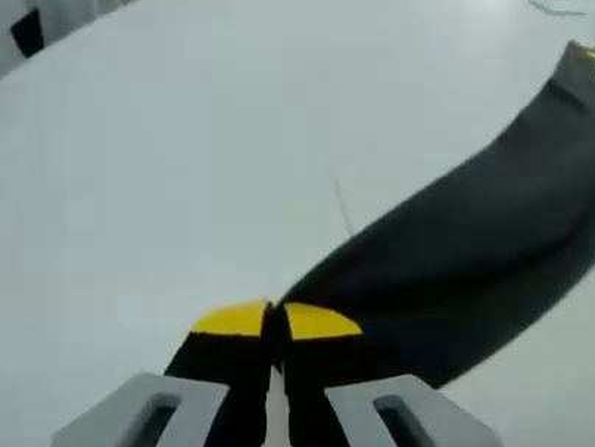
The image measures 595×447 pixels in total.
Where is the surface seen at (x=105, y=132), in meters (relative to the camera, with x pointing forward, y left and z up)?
(0.267, 0.197, 0.087)

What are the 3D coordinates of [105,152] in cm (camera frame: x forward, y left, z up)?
(24.8, 18.0, 6.0)

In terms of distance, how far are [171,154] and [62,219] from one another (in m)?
0.11

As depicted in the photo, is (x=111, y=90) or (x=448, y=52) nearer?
(x=448, y=52)

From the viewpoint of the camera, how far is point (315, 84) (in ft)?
0.81

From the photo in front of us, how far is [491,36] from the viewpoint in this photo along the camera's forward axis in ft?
0.86

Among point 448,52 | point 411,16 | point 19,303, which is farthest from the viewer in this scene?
point 411,16

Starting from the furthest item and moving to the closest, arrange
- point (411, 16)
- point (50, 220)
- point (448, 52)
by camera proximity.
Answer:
1. point (411, 16)
2. point (448, 52)
3. point (50, 220)

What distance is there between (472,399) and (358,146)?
0.17 metres

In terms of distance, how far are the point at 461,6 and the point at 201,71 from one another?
362 mm

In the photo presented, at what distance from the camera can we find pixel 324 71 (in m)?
0.26

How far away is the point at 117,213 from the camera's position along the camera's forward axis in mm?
204

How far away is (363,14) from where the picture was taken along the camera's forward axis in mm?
319

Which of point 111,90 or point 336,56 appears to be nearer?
point 336,56

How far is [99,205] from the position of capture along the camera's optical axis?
8.30 inches

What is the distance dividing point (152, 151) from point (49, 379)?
0.20m

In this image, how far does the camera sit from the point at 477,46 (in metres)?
0.25

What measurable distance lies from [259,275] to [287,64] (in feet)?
0.69

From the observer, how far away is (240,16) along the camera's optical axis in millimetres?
373

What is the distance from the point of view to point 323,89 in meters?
0.24

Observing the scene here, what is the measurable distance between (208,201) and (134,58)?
327 millimetres

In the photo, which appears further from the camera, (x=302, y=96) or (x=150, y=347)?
(x=302, y=96)

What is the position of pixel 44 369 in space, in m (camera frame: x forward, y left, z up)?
(0.140, 0.161, -0.108)
